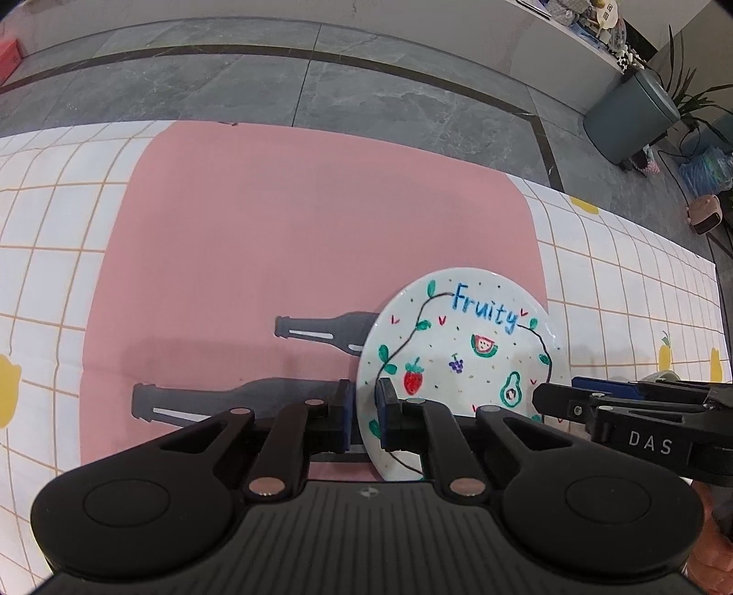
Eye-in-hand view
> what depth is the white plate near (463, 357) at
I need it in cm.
19.7 centimeters
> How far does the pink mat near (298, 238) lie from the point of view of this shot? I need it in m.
0.204 meters
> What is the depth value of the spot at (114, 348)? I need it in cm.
15.8 centimeters
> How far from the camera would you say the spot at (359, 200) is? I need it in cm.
22.1 centimeters
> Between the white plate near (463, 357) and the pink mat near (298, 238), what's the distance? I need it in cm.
12.3 centimeters
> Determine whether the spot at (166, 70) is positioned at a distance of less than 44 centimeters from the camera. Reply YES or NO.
NO
